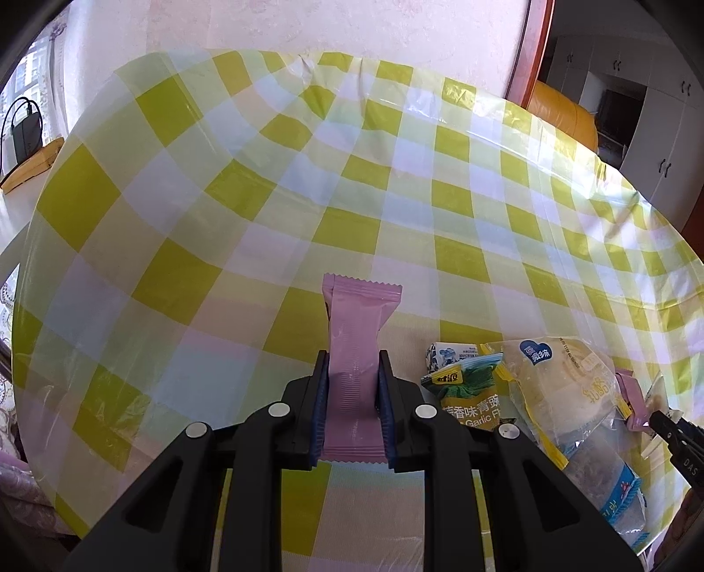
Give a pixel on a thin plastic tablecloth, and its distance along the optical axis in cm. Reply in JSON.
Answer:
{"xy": [273, 185], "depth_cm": 24.5}

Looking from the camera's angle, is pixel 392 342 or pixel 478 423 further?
pixel 392 342

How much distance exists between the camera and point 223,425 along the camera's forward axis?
12.2cm

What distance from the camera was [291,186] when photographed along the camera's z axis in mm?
255

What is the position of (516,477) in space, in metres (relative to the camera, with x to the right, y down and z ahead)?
(0.040, 0.045, 0.046)

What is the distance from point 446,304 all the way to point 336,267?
91 mm

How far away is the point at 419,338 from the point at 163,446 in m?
0.176

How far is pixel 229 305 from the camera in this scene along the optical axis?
0.173 m

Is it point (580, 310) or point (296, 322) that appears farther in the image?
point (580, 310)

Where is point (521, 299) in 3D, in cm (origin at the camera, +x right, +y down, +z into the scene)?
(15.9, 0.6, 22.2)

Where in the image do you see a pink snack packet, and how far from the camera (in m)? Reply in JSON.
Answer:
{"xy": [359, 348], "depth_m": 0.112}

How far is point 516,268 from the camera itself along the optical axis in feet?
0.829

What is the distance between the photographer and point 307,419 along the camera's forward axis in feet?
0.246

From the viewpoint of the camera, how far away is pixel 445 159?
333 millimetres

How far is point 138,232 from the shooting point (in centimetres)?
15.2

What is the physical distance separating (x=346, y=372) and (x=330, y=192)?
0.714 ft

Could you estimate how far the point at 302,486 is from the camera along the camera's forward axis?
4.26 inches

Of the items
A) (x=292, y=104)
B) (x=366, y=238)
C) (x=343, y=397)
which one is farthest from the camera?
(x=292, y=104)

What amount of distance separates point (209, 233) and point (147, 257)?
0.184ft
